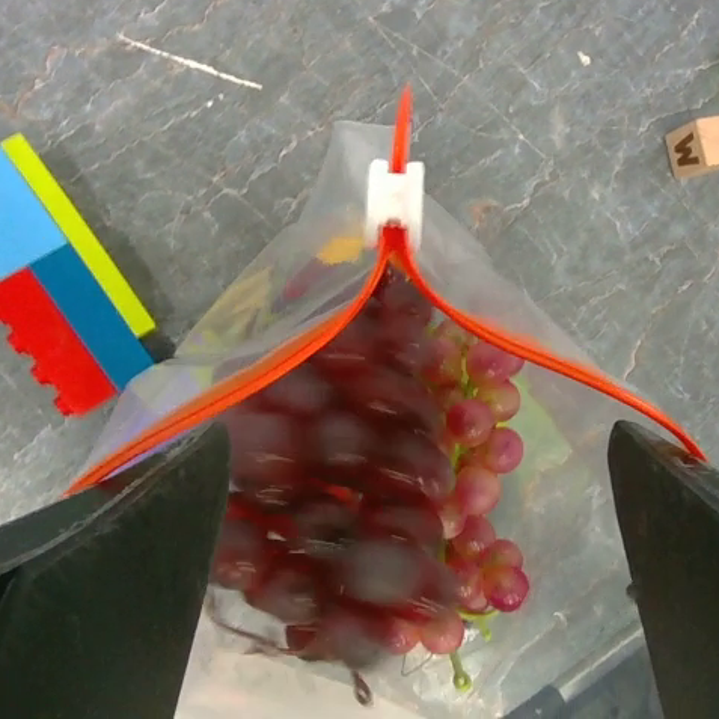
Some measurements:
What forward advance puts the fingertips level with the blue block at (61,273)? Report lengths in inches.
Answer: About 4.7 in.
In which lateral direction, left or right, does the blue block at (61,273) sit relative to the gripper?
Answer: Left.
